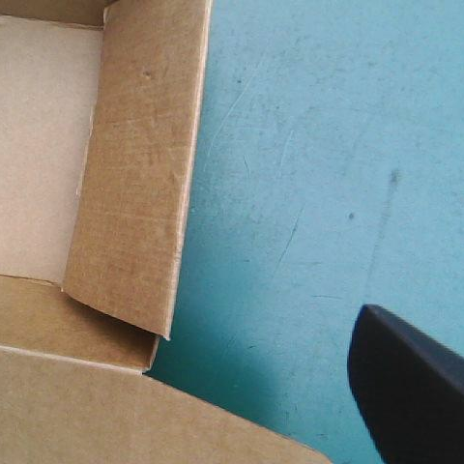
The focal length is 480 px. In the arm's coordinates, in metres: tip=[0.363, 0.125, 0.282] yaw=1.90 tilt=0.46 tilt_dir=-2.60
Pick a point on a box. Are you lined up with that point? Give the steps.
Box: at (27, 130)
Spot straight below the gripper: (195, 284)
Offset right in the picture ≈ -0.118 m
Offset up in the picture ≈ 0.104 m
Picture right, in the arm's axes = (cos(yaw), sin(yaw)) = (cos(1.90), sin(1.90)) = (-0.323, 0.946)
Picture up, in the arm's axes = (-sin(yaw), cos(yaw)) = (-0.946, -0.323)
Move = offset right × picture right + offset up × picture up = -0.118 × (-0.323, 0.946) + 0.104 × (-0.946, -0.323) = (-0.060, -0.145) m
Target = tip + move = (0.363, 0.125) + (-0.060, -0.145) = (0.303, -0.020) m
Distance to move = √((-0.060)² + (-0.145)²) = 0.157 m
Lined up (within 0.02 m)? 0.157 ≥ 0.02, so no
